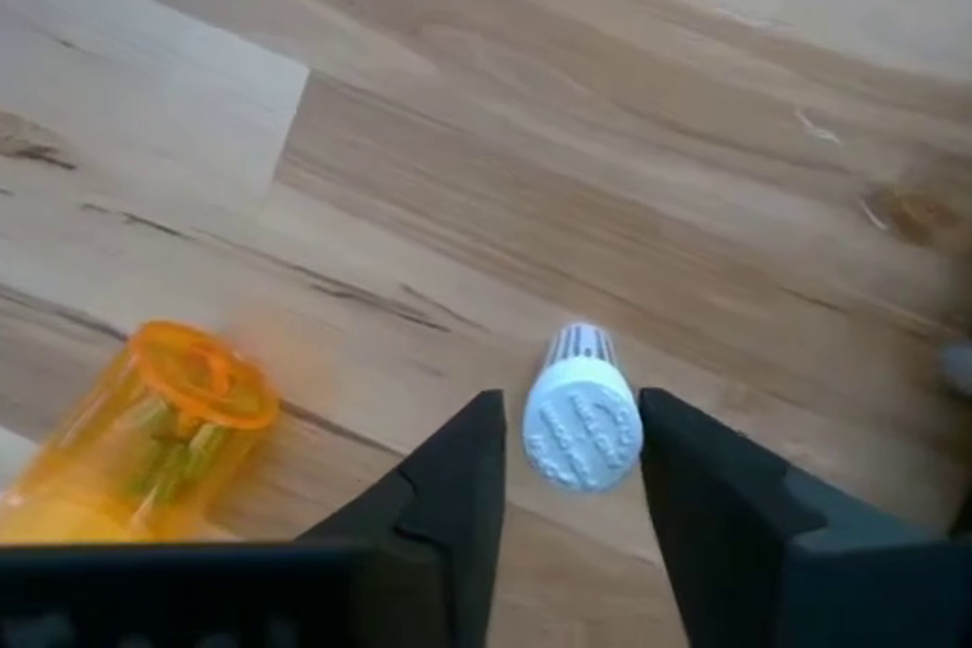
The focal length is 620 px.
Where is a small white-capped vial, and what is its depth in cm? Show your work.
Location: (582, 427)
Opposite edges: (523, 407), (636, 407)
Apparent span = 636 − 523 = 113 px
Physical span ≈ 1.8 cm
Depth = focal length × physical span ÷ apparent span = 620 × 1.8 ÷ 113 = 9.9 cm
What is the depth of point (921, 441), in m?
0.160
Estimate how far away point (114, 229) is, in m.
0.173
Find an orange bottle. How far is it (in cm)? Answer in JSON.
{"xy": [163, 439], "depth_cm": 15.7}
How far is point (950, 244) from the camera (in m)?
0.155
